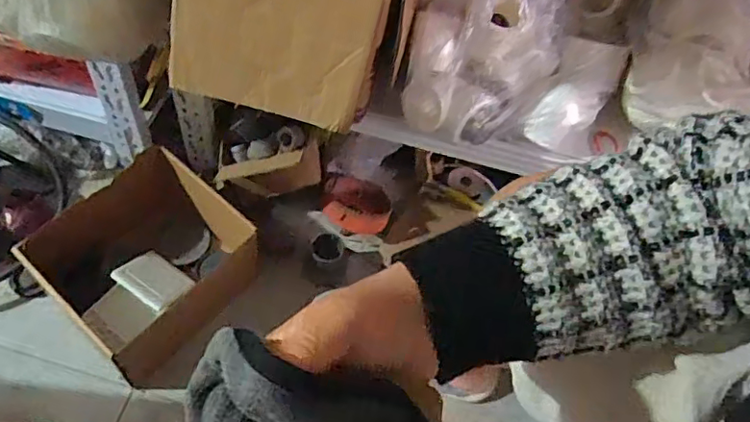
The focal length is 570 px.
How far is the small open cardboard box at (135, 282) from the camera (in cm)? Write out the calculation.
Edge pixels: (75, 323), (218, 192)
Actual size: about 26.9 cm
Apparent size = sqrt((218 - 75)^2 + (323 - 192)^2) = 194 px
Depth = focal length * actual size / apparent size = 570 * 26.9 / 194 = 79.0 cm
